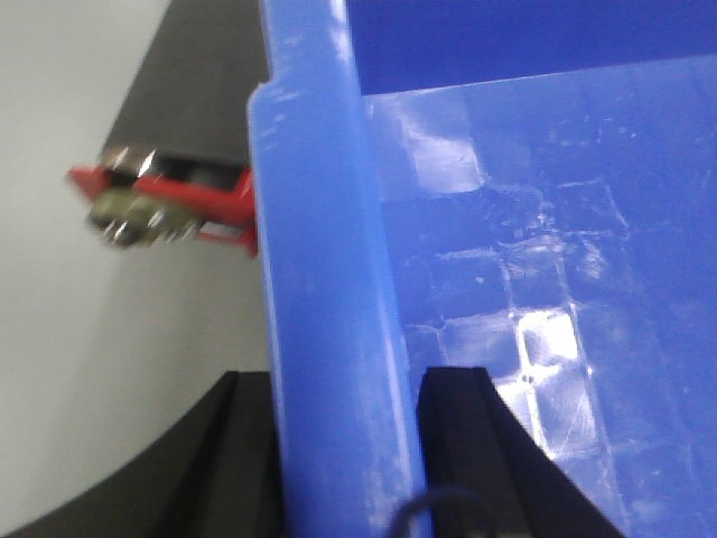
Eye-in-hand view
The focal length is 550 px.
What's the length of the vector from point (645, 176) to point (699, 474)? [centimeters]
14.3 cm.

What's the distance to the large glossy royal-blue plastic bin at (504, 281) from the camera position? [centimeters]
25.6 cm.

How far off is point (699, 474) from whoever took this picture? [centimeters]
25.9 cm.

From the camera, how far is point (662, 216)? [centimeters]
27.5 cm.

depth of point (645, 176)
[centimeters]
27.8 cm.

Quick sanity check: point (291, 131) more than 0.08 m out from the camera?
Yes.

